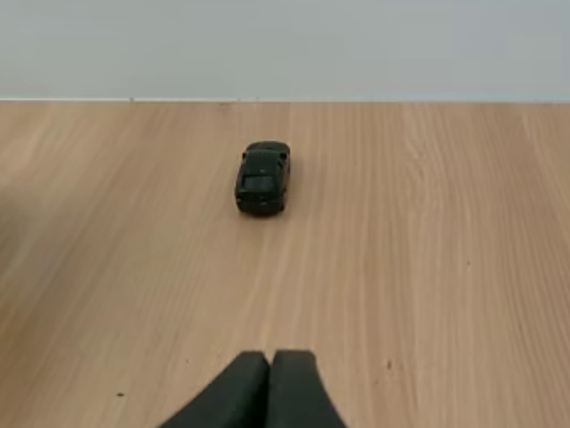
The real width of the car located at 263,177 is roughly 2.8 centimeters.
